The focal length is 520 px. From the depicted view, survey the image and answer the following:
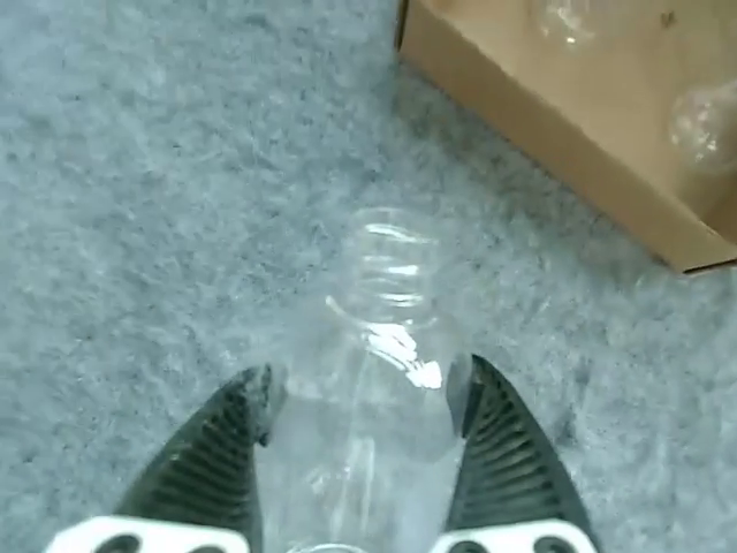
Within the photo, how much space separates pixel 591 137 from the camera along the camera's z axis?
173mm

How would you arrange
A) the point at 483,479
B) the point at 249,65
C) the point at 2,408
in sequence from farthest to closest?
the point at 249,65 > the point at 2,408 > the point at 483,479

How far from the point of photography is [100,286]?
0.197m

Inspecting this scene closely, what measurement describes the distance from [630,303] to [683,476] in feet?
0.222

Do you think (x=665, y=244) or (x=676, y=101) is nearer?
(x=665, y=244)

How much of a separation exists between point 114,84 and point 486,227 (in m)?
0.160

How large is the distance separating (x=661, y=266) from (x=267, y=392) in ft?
0.566

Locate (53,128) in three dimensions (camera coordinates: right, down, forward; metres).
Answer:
(-0.129, -0.058, 0.205)

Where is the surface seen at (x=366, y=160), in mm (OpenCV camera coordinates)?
(-6, -47, 211)

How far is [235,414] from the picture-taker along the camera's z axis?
103 mm

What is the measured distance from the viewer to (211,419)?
0.324 feet

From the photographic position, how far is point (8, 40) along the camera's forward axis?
0.210 meters

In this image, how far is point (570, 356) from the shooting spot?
0.203 metres

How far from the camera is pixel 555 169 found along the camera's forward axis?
205 millimetres

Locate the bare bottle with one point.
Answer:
[386, 312]

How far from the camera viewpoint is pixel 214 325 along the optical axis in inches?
7.76

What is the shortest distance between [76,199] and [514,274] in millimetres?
173

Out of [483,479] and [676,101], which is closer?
[483,479]
